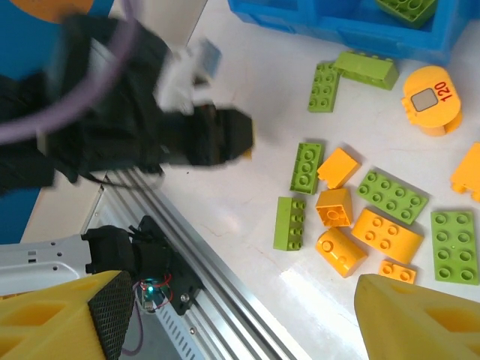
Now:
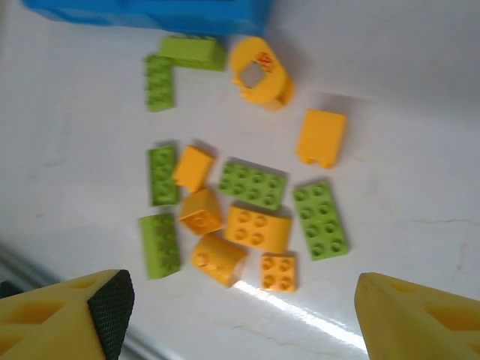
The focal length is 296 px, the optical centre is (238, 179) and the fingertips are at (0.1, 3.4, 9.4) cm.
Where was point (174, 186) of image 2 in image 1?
[315, 178]
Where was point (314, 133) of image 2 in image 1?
[476, 165]
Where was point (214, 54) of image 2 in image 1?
[388, 74]
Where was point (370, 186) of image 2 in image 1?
out of view
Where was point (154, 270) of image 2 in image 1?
[282, 242]
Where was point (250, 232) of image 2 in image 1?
[380, 236]
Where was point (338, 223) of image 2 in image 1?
[475, 254]
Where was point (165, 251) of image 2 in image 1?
[293, 230]
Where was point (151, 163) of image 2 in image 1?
[298, 155]
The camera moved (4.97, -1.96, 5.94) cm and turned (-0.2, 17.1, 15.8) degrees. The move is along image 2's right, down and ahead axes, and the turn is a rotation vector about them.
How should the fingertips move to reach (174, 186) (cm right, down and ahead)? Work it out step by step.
Same point in image 1: (315, 178)
Lens distortion: small
Corrected for the turn = (315, 178) rotated by (0.2, -17.1, -15.8) degrees = (223, 169)
Parallax in x = 223 - 174 = 49 px
Pixels from centre = 223 - 238 = -15 px
Depth = (focal length * move right - pixels from centre * move ahead) / parallax = (296 * 4.97 - (-15) * 5.94) / 49 = (1471.12 - (-89.1)) / 49 = 1560.22 / 49 = 31.8 cm
Right of the camera = (x - centre x) * depth / focal length = (174 - 238) * 31.8 / 296 = -6.9 cm
Down from the camera = (y - centre y) * depth / focal length = (186 - 179) * 31.8 / 296 = 0.8 cm
Offset = (right, down, depth) - fingertips = (-6.9, 0.8, 31.8) - (0.1, 3.4, 9.4) = (-7.0, -2.6, 22.4) cm
Between the fingers? no
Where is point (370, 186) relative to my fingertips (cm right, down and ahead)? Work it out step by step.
Same point in image 1: out of view, so can't triangulate
Depth: about 24.4 cm
Right of the camera = (x - centre x) * depth / focal length = (370 - 238) * 24.4 / 296 = 10.9 cm
Down from the camera = (y - centre y) * depth / focal length = (186 - 179) * 24.4 / 296 = 0.6 cm
Offset = (right, down, depth) - fingertips = (10.9, 0.6, 24.4) - (0.1, 3.4, 9.4) = (10.8, -2.8, 15.0) cm
Between the fingers? no
